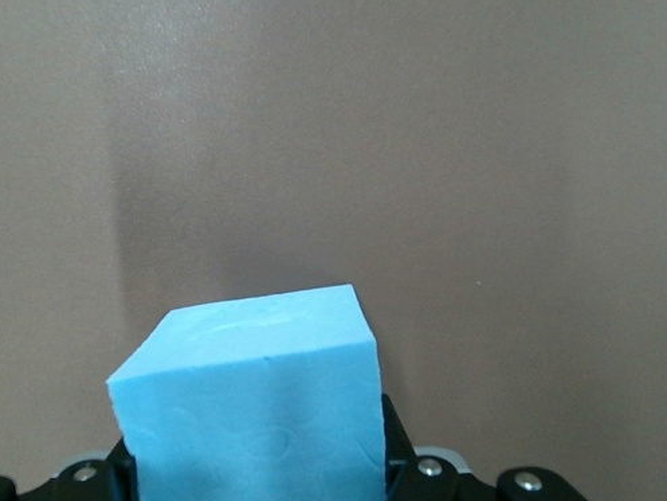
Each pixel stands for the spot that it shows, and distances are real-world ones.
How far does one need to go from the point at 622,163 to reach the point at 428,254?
7.1 cm

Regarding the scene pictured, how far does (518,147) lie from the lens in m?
0.172

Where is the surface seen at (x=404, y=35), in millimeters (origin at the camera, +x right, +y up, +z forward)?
(23, 69, 164)

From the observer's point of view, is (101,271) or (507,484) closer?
(507,484)

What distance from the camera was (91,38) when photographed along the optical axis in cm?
15.6

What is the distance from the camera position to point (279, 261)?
17.3cm

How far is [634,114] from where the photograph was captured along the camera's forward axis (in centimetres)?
17.4

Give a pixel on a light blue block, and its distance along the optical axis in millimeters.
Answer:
[248, 372], 111 millimeters

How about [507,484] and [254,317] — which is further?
[254,317]

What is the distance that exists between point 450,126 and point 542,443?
0.117 meters

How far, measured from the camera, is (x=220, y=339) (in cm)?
12.8

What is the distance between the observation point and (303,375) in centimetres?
11.2

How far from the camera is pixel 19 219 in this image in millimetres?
163

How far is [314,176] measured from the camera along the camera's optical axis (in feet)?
0.554

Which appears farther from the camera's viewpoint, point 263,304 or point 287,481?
point 263,304

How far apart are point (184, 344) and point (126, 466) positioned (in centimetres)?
3.0

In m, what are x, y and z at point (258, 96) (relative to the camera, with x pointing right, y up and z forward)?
(-0.024, 0.049, 0.163)
